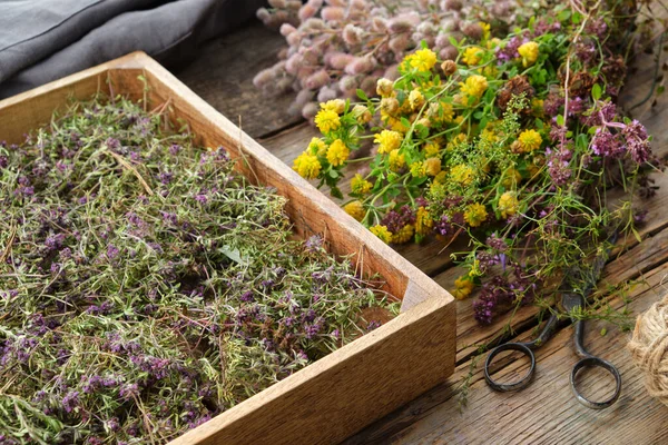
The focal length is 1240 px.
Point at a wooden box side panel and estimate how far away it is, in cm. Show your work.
Position in the image: (277, 176)
Opposite edges: (124, 69), (448, 296)
Size in pixels = sqrt((448 - 124)^2 + (296 - 69)^2) = 396 px
Actual size ≈ 29.0 cm
Distance = focal length * actual size / size in pixels = 1240 * 29.0 / 396 = 90.8 cm
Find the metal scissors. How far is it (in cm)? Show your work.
Position in the image: (578, 336)
Opposite edges: (518, 389), (616, 234)
Size in pixels = sqrt((616 - 518)^2 + (389 - 234)^2) = 183 px
Actual size ≈ 13.4 cm
Distance = focal length * actual size / size in pixels = 1240 * 13.4 / 183 = 90.8 cm
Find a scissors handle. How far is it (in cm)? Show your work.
Position in the image: (591, 364)
Opposite edges: (576, 322), (606, 407)
Size in pixels = sqrt((606 - 576)^2 + (407 - 322)^2) = 90 px
Actual size ≈ 6.3 cm
Distance = focal length * actual size / size in pixels = 1240 * 6.3 / 90 = 86.8 cm
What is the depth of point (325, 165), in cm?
95.5
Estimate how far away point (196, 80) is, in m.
1.181
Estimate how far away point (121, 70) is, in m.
1.057
